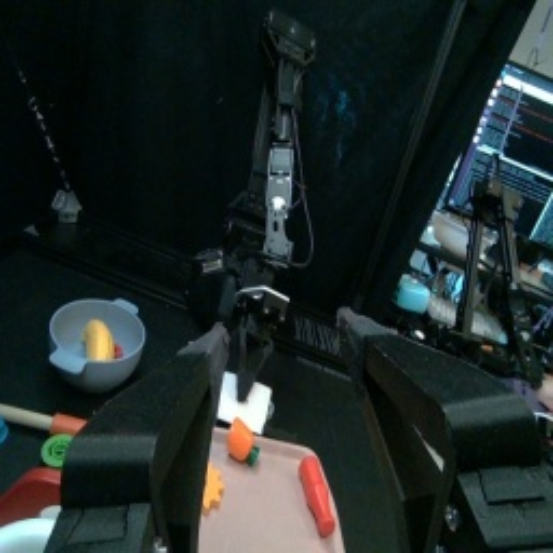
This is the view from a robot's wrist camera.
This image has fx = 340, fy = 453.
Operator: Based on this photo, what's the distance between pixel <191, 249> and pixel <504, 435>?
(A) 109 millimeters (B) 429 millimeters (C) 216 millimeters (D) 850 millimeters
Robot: D
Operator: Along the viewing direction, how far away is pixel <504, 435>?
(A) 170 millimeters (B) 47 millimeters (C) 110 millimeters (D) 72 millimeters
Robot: D
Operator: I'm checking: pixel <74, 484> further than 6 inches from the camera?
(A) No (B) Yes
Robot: A
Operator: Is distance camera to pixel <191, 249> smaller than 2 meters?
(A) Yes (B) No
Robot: A
